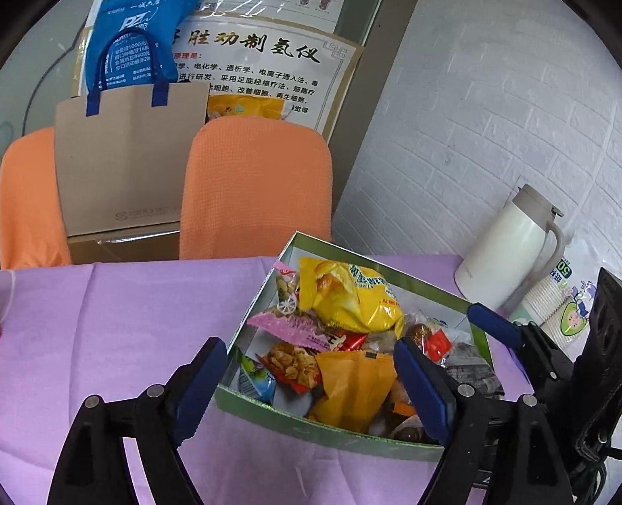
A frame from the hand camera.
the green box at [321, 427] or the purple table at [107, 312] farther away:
the purple table
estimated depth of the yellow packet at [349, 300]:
0.20 meters
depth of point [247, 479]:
0.13 meters
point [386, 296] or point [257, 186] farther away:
point [257, 186]
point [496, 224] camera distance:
0.37 meters
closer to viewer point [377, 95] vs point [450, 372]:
point [450, 372]
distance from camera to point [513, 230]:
0.33 meters
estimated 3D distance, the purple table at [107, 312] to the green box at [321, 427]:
0.25 meters
